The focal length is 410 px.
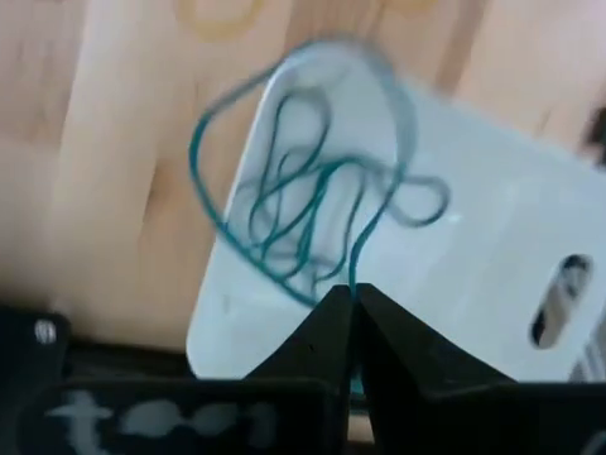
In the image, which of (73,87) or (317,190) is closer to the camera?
(73,87)

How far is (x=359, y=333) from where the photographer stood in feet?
0.298

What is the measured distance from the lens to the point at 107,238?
21.9cm

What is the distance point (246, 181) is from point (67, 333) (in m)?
0.117

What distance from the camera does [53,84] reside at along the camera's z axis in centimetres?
19.4

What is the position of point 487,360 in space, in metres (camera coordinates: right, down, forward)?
(0.111, 0.080, 0.240)

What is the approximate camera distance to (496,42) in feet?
0.777

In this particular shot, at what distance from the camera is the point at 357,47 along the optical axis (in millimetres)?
220

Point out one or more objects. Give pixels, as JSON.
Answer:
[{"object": "teal rubber bands", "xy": [306, 188]}]

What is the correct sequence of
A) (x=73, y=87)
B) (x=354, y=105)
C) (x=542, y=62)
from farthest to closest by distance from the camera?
(x=542, y=62) → (x=354, y=105) → (x=73, y=87)

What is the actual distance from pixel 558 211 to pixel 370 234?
0.369 ft

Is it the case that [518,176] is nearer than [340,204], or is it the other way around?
[340,204]

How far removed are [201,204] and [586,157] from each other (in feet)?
0.849

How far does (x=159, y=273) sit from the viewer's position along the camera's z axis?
0.231 m

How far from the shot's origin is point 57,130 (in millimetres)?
200

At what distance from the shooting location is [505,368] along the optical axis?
233mm

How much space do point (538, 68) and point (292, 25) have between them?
15.7 centimetres

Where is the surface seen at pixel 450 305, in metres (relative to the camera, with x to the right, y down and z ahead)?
(0.102, 0.054, 0.280)
